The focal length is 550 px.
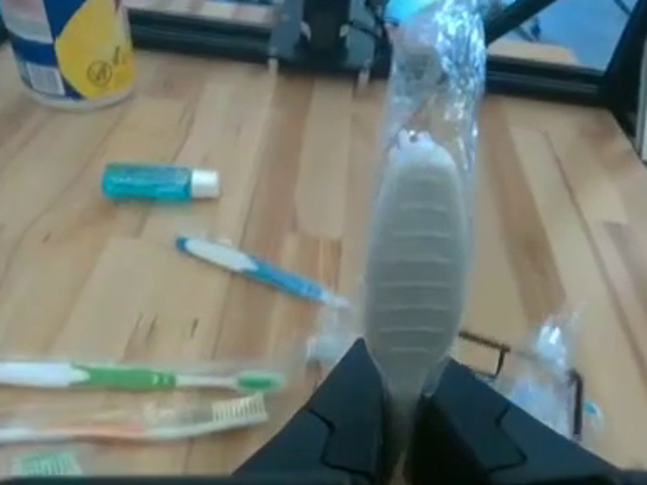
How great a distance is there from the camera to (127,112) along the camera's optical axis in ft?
1.812

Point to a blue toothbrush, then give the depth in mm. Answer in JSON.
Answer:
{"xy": [257, 266], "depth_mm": 401}

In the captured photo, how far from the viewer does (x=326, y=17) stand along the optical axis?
2.039 feet

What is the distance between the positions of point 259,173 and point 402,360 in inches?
17.10

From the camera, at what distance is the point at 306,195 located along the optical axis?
48.0cm

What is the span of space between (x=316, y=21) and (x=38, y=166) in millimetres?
336

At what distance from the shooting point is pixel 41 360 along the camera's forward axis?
33.0 cm

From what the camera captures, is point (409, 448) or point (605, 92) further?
point (605, 92)

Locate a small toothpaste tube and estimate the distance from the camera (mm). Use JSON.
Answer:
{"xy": [157, 181], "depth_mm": 446}

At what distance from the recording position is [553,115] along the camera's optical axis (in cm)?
64.1

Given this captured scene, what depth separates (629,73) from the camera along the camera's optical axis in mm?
628

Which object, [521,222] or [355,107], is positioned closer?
[521,222]

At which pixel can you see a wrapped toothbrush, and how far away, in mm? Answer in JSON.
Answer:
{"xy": [411, 269], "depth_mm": 71}

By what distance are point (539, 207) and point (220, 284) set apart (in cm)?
30.1

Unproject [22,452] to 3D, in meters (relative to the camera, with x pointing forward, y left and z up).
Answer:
(0.288, 0.158, -0.110)

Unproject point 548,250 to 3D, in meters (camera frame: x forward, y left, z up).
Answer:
(0.454, -0.190, -0.007)

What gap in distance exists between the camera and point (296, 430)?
6.7 centimetres

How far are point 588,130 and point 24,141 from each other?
588 millimetres

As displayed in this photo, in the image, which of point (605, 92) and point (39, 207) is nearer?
point (39, 207)

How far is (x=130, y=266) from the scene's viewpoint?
0.398 meters
